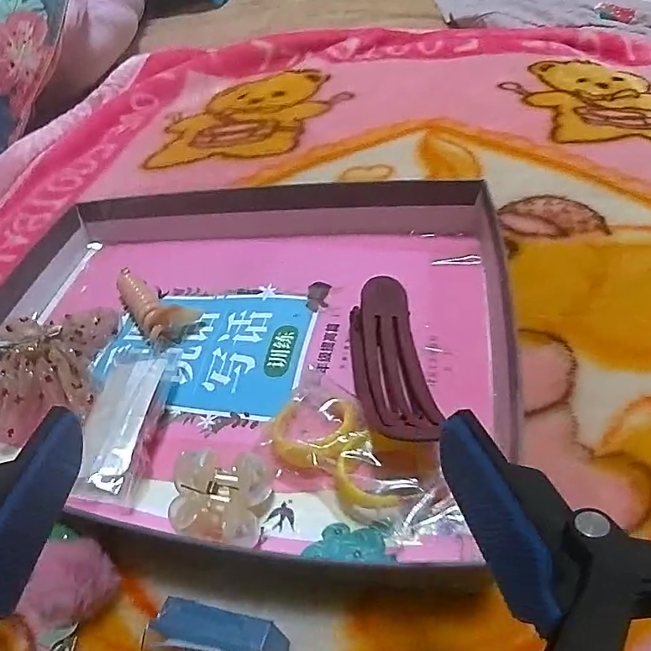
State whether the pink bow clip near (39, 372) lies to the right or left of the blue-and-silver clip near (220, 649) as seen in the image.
left
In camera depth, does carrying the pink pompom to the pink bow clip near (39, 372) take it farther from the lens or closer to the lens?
farther
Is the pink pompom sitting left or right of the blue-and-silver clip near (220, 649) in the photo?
left
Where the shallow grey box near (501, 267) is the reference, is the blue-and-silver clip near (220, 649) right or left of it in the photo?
left
